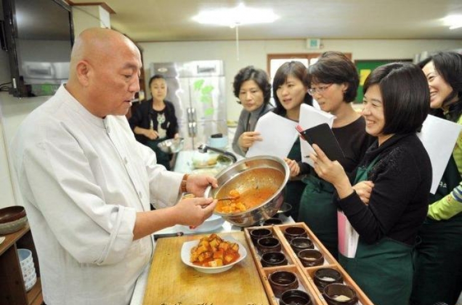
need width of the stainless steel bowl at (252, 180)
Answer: 1.0 ft, roughly.
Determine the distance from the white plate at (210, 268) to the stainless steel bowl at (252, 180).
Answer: The distance is about 1.2 ft.
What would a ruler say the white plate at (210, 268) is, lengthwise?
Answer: That's around 0.7 ft.
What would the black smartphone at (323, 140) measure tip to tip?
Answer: close to 0.6 ft
